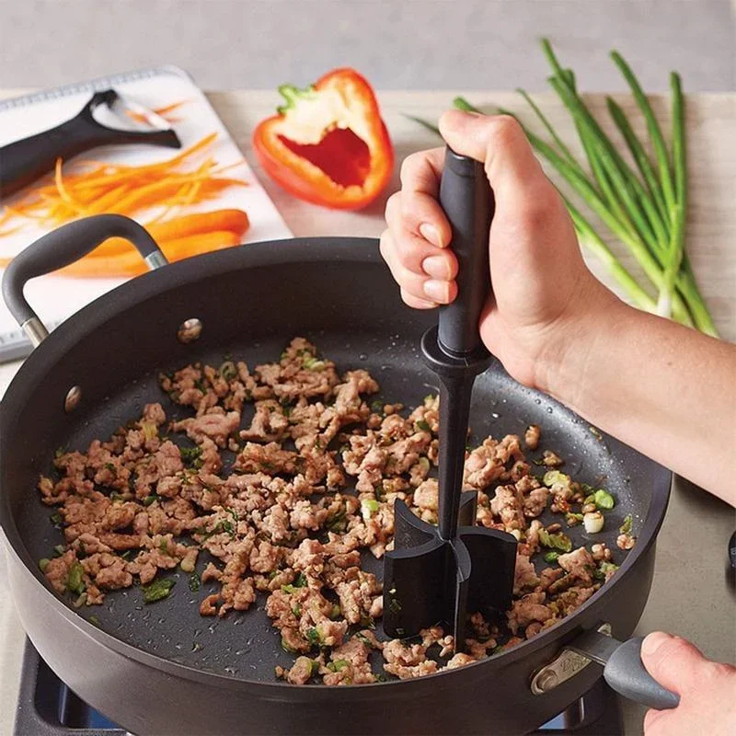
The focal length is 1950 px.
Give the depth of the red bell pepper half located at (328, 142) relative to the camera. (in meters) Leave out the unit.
1.097
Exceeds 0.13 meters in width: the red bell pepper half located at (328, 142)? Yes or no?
No
